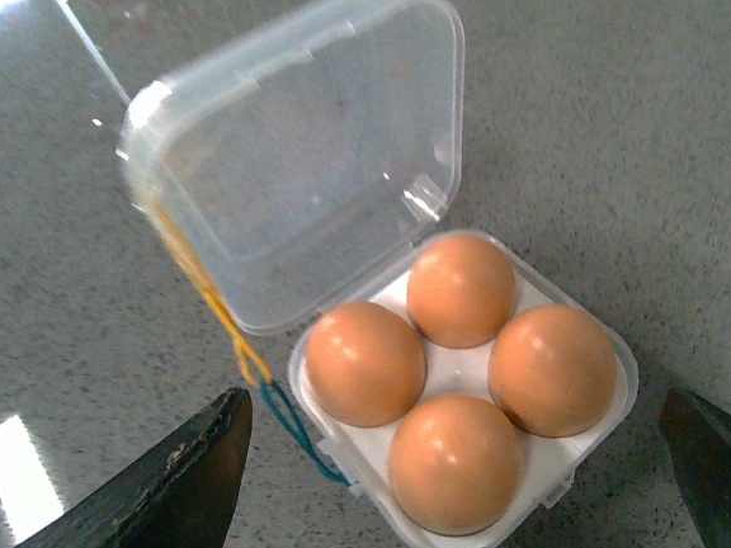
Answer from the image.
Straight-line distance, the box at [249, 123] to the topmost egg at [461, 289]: 3 in.
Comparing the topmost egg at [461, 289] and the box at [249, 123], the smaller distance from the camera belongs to the box.
